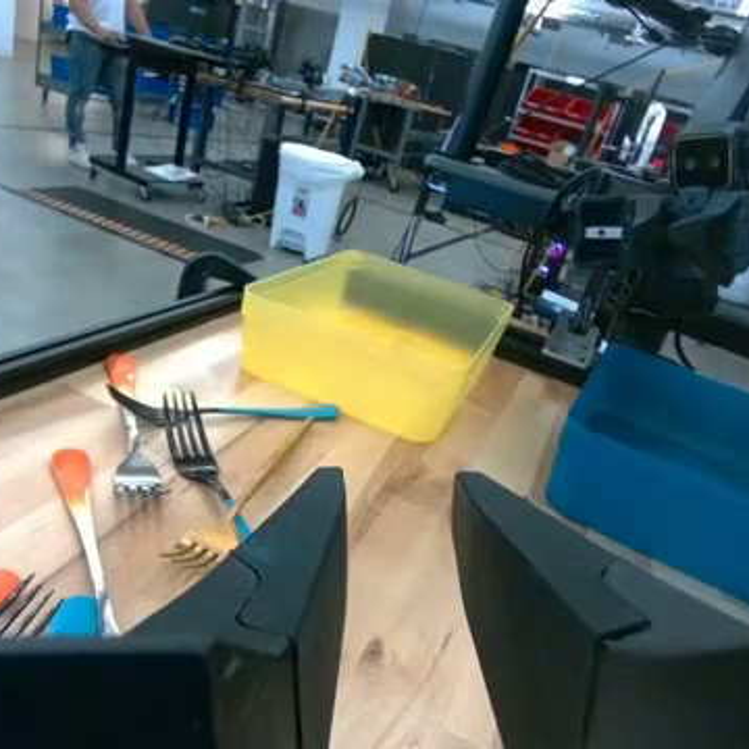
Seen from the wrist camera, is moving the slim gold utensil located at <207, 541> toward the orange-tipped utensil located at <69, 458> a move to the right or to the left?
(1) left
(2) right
(1) left
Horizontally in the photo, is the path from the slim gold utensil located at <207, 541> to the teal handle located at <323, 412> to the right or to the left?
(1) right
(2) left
(1) right
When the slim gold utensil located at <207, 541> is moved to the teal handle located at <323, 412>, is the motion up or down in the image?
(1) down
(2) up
(2) up
